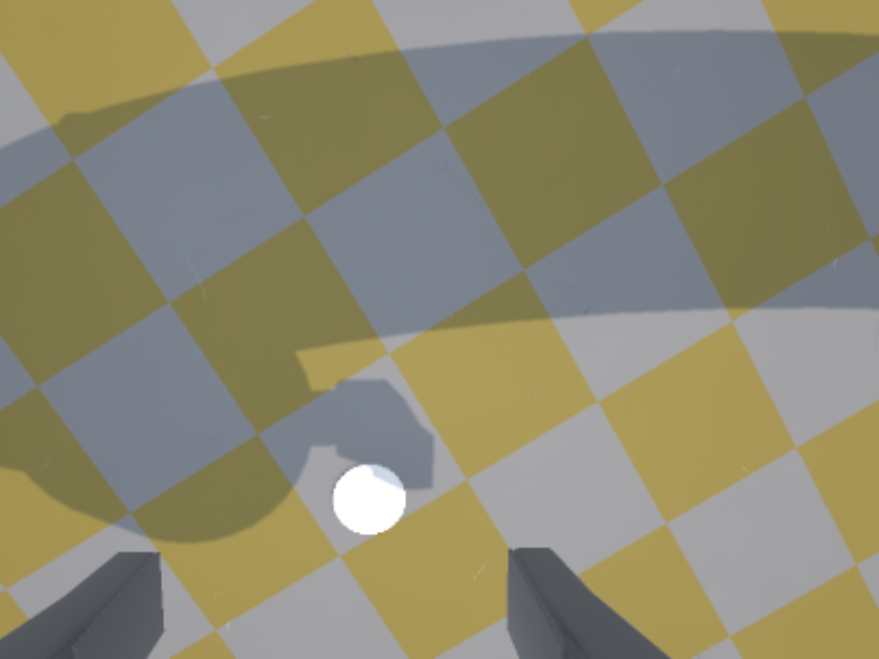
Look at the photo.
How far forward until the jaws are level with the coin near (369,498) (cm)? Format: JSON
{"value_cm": 6.7}
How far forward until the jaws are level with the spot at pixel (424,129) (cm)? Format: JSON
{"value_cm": 6.5}
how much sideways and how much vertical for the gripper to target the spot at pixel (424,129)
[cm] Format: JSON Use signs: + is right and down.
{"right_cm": 2.5, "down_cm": -12.2}
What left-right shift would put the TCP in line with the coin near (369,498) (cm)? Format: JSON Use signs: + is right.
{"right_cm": 0.8}
